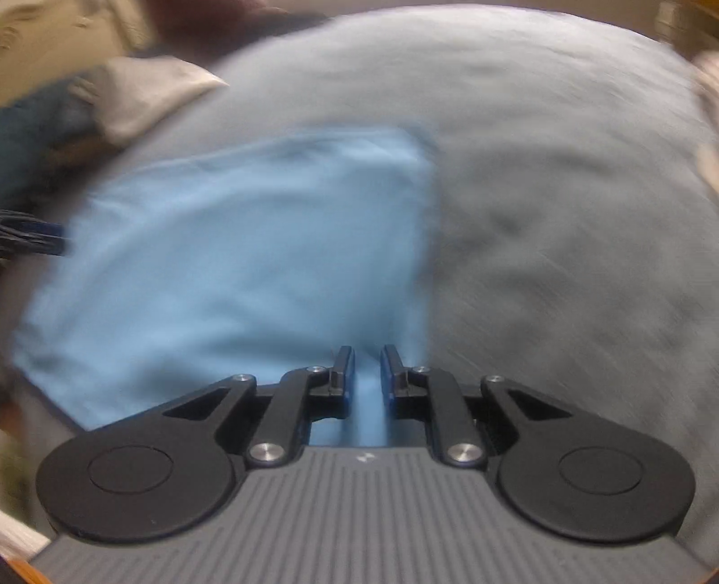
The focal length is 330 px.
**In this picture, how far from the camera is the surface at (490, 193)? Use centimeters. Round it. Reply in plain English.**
22 cm, roughly.

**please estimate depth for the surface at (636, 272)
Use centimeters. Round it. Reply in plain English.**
I'd estimate 15 cm.

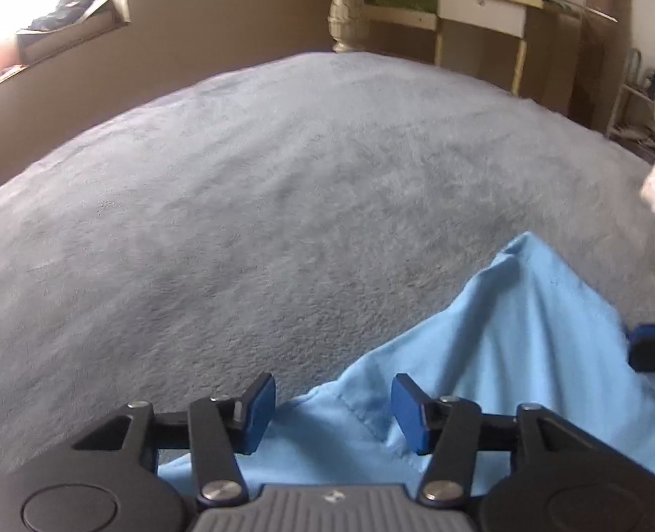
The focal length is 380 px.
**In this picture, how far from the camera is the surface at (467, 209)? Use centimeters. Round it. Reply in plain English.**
25 cm, roughly.

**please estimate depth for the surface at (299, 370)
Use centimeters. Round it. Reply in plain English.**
I'd estimate 17 cm.

